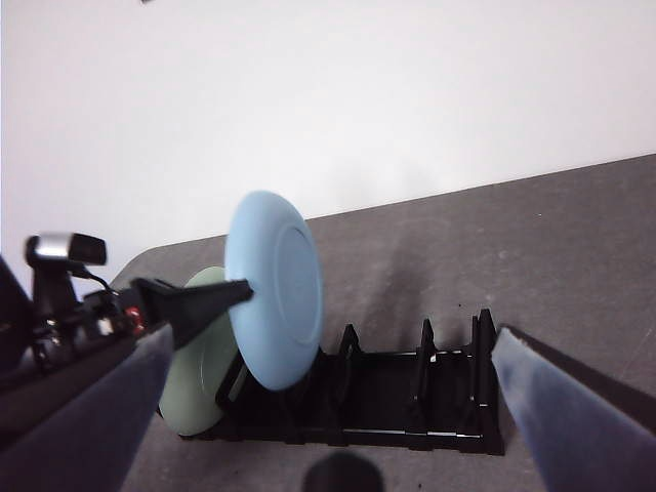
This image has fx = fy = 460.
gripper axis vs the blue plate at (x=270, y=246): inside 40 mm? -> No.
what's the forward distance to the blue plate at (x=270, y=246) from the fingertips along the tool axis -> About 274 mm.
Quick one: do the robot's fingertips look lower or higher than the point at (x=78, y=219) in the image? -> Lower.
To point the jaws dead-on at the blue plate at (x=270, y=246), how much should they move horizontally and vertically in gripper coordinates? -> 59 mm to the left, then 80 mm down.
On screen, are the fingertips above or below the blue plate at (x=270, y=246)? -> Below.
